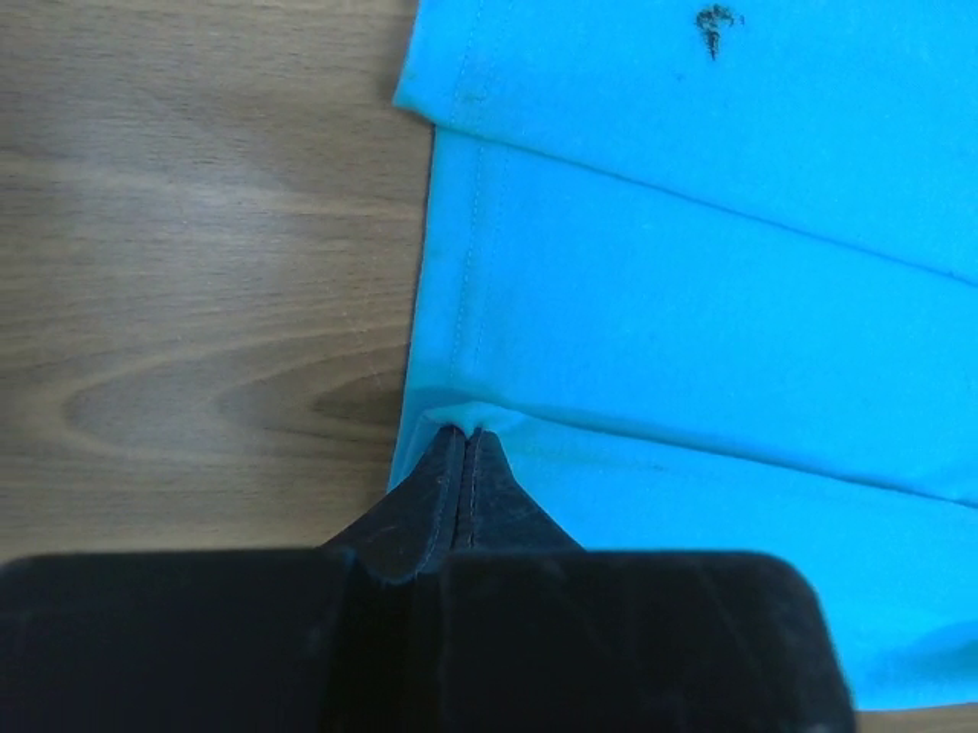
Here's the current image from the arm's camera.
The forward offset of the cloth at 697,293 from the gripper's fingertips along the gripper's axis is 4.3 cm.
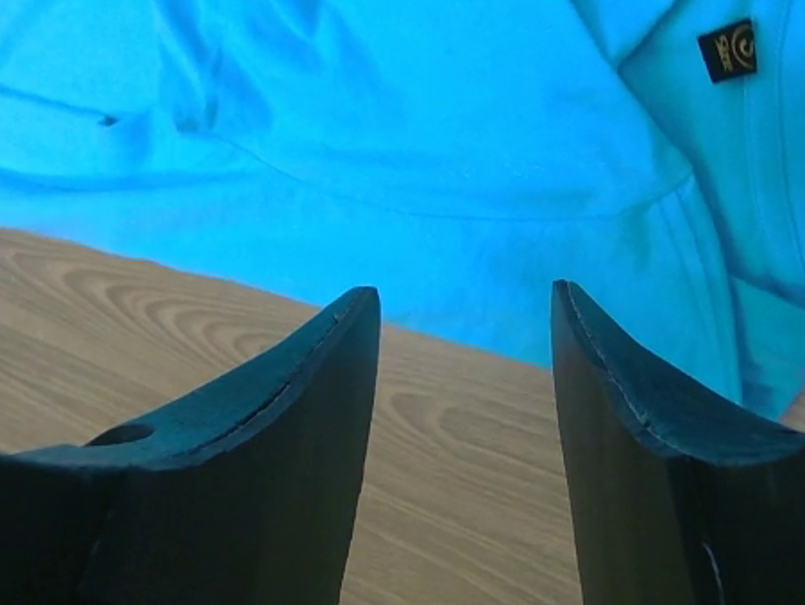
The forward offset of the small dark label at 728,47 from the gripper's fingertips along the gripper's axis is 9.6 cm.
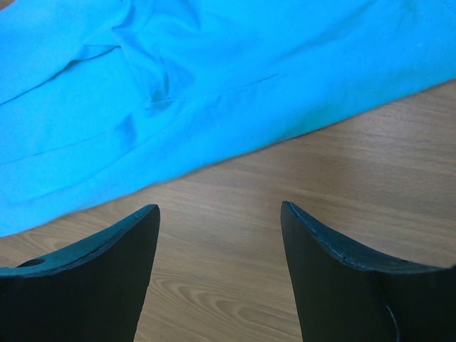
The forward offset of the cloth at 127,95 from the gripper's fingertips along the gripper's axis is 14.9 cm.
